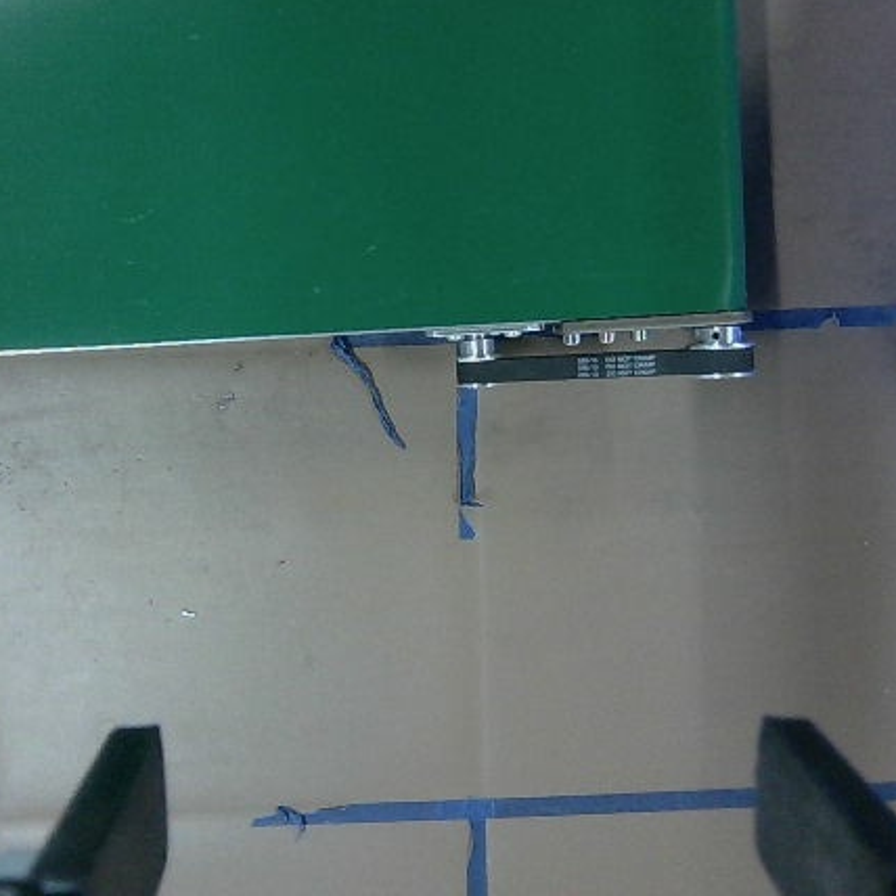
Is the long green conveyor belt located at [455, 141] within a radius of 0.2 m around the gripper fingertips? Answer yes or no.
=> No
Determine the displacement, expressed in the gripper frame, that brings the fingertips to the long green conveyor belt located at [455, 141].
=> 0.017 m to the right, 0.134 m up and 0.254 m forward
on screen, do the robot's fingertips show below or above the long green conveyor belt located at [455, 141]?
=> Below
